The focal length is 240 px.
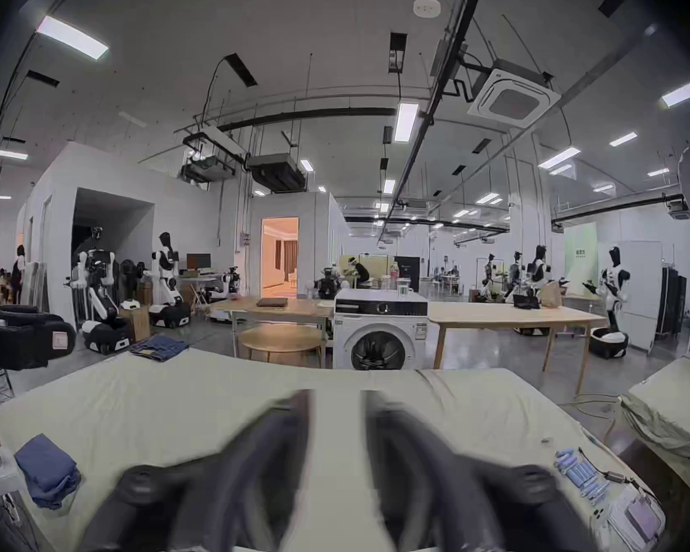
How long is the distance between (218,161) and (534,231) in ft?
25.720

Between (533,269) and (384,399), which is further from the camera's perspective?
(533,269)

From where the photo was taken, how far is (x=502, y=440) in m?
0.471

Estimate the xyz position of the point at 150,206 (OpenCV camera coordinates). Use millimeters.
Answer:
(-3955, -1504, 3654)

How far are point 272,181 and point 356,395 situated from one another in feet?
18.761

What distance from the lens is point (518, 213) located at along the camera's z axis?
5.010 meters

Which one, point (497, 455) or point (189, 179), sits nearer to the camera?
point (497, 455)

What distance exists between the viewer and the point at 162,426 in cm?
45.0

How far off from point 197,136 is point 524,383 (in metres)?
5.396

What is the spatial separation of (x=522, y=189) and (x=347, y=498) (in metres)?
6.979

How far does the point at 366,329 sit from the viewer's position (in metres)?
1.411

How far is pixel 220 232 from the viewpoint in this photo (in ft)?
18.173

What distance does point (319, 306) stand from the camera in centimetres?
171.4

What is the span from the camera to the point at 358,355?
146.9 centimetres

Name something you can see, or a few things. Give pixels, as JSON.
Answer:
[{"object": "folded blue shirt", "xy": [48, 471]}]

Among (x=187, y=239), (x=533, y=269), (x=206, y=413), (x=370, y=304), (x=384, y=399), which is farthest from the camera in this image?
(x=187, y=239)

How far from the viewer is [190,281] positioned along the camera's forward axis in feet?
13.958

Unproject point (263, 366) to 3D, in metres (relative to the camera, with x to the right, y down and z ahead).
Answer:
(-0.379, 0.416, 1.001)
